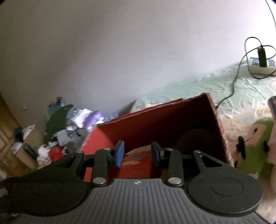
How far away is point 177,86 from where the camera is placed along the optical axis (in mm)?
568

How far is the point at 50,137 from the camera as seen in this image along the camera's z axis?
0.635 metres

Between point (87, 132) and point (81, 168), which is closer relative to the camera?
point (81, 168)

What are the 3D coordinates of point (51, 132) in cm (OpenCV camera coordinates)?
(-51.1, 12.0, 62.6)

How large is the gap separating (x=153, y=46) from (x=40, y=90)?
994 millimetres

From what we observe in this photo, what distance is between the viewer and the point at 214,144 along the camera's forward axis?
197 mm

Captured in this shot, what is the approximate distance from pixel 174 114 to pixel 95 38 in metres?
0.549

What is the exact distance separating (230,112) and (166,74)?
0.357 metres

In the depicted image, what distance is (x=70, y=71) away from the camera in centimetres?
69.9

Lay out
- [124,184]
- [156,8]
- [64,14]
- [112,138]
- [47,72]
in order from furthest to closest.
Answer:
1. [47,72]
2. [64,14]
3. [156,8]
4. [112,138]
5. [124,184]

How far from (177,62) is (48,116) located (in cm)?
109.1

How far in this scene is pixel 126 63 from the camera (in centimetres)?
59.6

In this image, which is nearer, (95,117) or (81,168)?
(81,168)

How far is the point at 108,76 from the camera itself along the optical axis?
0.660 metres

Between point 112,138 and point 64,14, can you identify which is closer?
point 112,138

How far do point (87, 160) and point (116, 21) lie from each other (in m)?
0.595

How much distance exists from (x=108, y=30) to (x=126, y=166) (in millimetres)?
569

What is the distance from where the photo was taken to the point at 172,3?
373mm

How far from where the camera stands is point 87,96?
77.9cm

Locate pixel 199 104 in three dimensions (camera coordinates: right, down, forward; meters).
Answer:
(0.117, -0.014, 0.226)

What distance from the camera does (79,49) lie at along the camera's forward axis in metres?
0.597

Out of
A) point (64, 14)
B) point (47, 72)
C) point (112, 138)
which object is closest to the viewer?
point (112, 138)

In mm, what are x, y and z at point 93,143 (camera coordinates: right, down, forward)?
(-114, 81, 309)
